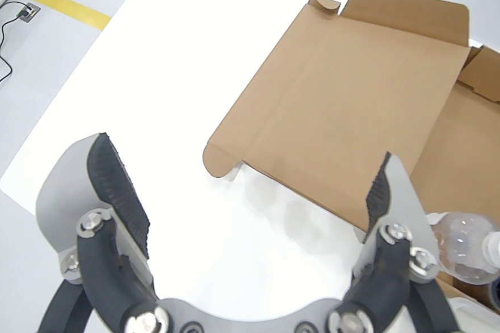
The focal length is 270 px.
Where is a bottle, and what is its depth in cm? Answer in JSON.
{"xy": [477, 251], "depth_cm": 22.3}
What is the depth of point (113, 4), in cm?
151.0
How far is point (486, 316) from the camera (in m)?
0.261
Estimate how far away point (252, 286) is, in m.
0.376
